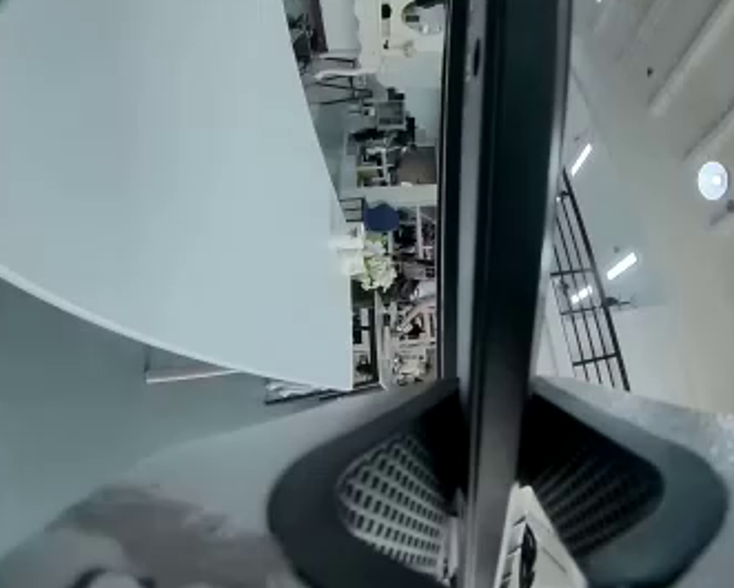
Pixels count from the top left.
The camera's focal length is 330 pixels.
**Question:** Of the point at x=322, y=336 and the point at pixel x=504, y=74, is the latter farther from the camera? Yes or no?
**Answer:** No.

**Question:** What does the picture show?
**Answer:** It shows a sideways view of a cluttered indoor room from a gripper camera, with a large pale surface, a dark bar and ceiling lights.

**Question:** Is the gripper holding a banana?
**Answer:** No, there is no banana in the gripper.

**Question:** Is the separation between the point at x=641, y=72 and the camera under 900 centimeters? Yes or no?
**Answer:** Yes.

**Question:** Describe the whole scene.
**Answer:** The view is turned sideways, with a large pale tabletop-like surface on the left and a dark vertical bar running down the middle. Behind them is a cluttered indoor room with furniture and pale flowers, and a ceiling with lights is on the right. Black gripper parts with perforated-looking inner surfaces are at the bottom.

